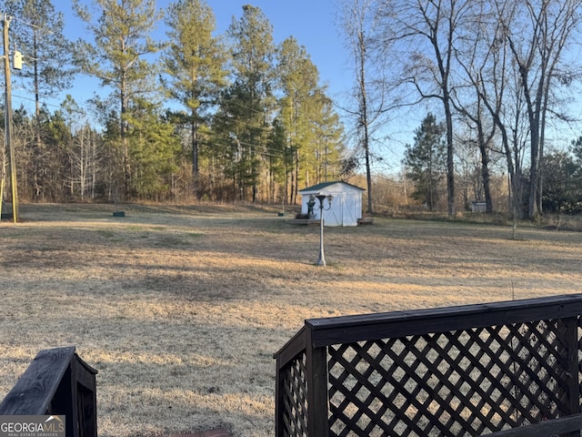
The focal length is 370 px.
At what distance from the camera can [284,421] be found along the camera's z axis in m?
1.99

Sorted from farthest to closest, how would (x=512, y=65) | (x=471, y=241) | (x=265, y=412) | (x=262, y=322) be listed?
(x=512, y=65) → (x=471, y=241) → (x=262, y=322) → (x=265, y=412)

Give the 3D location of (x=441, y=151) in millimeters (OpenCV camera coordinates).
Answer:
(14345, -6371, 34875)

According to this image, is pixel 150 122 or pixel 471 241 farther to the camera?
pixel 150 122

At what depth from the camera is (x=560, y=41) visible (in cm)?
2036

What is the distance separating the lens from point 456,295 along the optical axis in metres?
5.94

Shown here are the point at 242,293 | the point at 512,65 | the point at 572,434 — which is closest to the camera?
the point at 572,434

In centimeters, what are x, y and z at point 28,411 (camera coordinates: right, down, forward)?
(-74, 54, 103)

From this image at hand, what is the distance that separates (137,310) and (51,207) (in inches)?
841

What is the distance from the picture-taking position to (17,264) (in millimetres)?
7613

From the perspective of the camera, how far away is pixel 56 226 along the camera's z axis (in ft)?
45.0

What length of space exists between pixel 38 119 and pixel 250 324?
2922 centimetres

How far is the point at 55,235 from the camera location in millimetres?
11523

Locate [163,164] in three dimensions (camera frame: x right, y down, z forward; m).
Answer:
(-9.82, -4.16, 28.11)

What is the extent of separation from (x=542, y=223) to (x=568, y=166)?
10589 mm

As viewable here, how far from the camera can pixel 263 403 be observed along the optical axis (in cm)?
281

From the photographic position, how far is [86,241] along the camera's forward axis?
1074cm

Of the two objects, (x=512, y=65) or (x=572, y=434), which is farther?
(x=512, y=65)

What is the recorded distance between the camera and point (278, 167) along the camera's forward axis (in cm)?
3397

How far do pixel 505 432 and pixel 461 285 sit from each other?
5.40 metres

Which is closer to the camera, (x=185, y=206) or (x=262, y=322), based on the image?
(x=262, y=322)

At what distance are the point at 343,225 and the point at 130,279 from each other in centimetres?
1395

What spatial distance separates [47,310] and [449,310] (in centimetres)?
519
